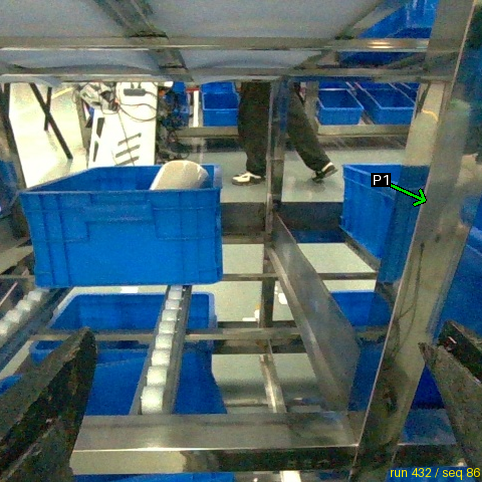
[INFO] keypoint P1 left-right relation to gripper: Right.
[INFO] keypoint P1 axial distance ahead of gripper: 161 mm.
